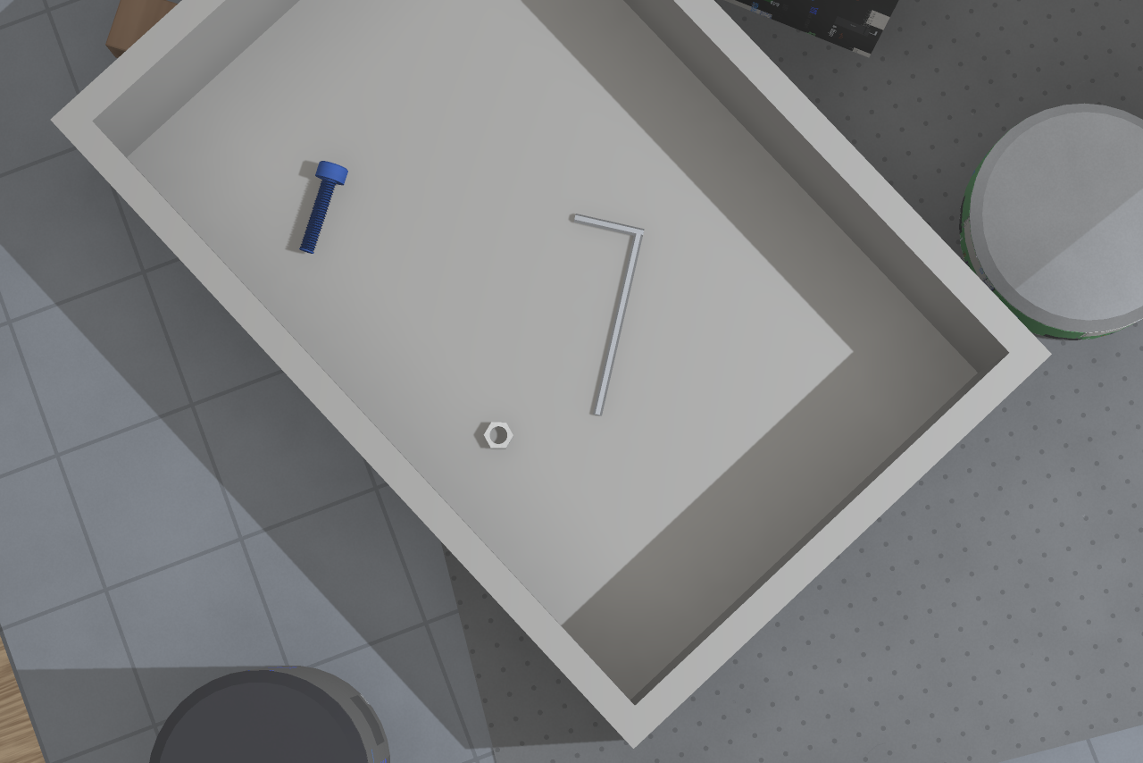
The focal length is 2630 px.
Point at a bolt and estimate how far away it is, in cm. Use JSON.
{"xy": [322, 201], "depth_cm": 98.6}
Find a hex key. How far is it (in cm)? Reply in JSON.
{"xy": [621, 299], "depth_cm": 98.8}
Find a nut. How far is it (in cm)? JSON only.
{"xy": [493, 427], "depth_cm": 98.1}
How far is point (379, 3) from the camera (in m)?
1.00
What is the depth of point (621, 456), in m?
0.98
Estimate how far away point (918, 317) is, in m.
0.99
